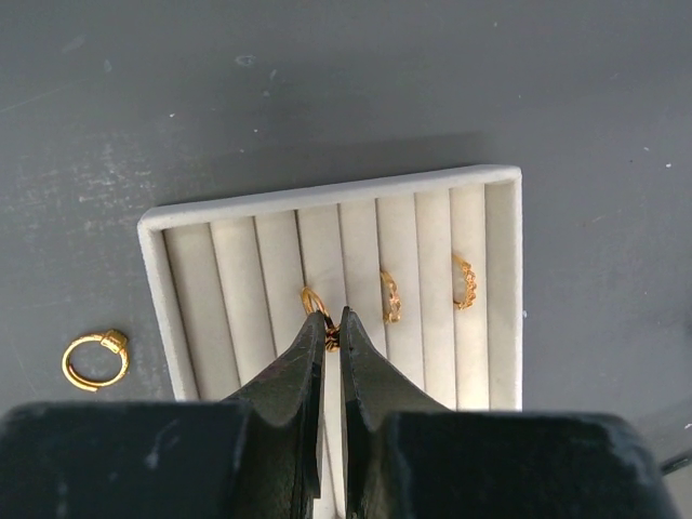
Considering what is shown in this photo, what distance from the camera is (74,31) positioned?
0.432 ft

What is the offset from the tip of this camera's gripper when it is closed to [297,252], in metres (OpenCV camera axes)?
(-0.014, -0.024, 0.004)

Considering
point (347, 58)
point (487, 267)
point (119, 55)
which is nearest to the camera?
point (119, 55)

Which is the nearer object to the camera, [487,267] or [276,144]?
[276,144]

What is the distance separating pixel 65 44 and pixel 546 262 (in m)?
0.210

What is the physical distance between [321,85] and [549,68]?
0.102 meters

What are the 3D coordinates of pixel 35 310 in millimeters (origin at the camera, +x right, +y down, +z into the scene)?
(-108, 17, 146)

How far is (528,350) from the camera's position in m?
0.212

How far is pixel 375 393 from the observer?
81 mm

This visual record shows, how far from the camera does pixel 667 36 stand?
195mm

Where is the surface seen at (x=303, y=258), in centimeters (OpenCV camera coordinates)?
(-1.6, -0.2, 15.5)

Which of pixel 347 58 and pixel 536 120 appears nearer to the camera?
pixel 347 58

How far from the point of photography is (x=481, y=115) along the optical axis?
0.581 ft

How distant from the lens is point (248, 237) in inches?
5.80

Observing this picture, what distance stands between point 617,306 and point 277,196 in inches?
7.49

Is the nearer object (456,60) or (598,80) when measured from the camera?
(456,60)

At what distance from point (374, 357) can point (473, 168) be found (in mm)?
103

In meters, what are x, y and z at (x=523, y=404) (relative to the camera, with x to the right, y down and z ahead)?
(0.093, 0.074, 0.220)

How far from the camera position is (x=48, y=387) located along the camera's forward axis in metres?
0.152

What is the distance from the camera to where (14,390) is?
0.149 m

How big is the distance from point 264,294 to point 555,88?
0.503 feet

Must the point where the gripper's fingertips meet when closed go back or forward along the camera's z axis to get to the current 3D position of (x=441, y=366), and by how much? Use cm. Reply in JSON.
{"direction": "forward", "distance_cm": 3.3}

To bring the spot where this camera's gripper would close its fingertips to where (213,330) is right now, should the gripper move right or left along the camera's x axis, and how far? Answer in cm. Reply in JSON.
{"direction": "left", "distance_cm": 4.7}

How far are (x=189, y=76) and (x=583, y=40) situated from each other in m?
0.165

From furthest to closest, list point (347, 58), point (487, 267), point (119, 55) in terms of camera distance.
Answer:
point (487, 267) > point (347, 58) > point (119, 55)

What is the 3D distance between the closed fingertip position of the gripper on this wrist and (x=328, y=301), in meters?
0.013

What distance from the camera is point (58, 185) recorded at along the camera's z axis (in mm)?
140
